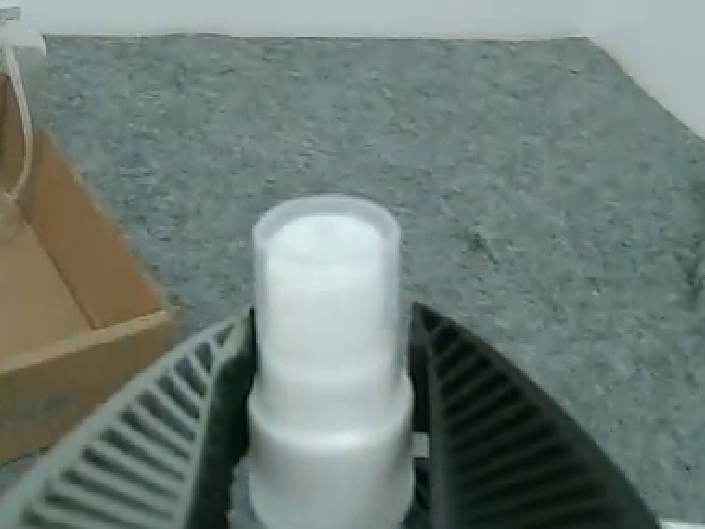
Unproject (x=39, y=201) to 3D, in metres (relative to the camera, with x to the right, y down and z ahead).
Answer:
(-0.134, -0.027, 0.362)

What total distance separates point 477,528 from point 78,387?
227 mm

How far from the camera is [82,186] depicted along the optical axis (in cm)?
33.9

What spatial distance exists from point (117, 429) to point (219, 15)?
462mm

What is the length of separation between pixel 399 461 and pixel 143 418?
0.126 ft

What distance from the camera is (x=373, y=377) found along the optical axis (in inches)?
4.57

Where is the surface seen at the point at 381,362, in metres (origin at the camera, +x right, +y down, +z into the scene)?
(0.004, 0.013, 0.116)

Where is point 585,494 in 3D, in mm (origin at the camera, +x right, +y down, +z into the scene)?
(24, 24, 88)

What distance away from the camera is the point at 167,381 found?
0.112 metres

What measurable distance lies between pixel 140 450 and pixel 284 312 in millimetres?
25

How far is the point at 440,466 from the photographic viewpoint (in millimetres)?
98

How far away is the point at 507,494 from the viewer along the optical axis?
9.1 centimetres

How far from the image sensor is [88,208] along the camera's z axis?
0.336m

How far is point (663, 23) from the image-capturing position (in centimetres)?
69.3

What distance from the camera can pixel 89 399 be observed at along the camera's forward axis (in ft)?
0.964

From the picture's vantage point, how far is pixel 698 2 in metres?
0.675

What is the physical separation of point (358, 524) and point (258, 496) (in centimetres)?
1.5

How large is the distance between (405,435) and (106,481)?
0.045m

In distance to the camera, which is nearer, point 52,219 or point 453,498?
point 453,498
